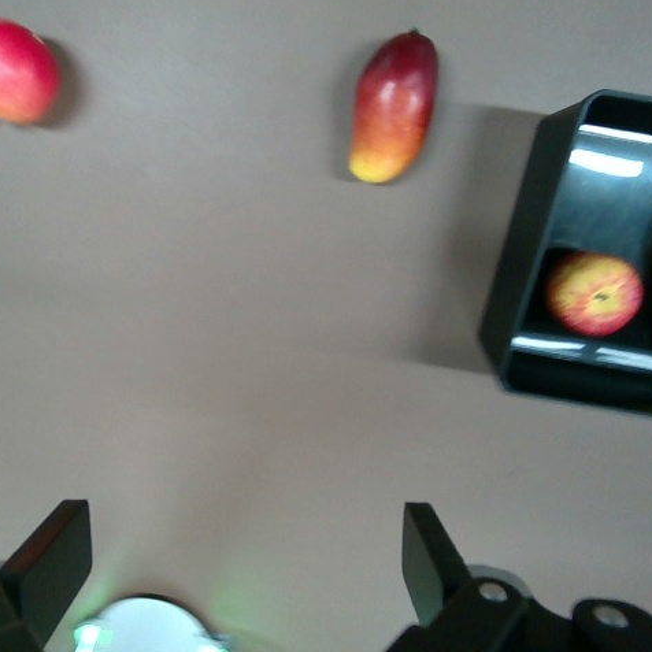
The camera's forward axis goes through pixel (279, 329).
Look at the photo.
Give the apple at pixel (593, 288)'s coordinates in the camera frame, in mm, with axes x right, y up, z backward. 269, 35, -451
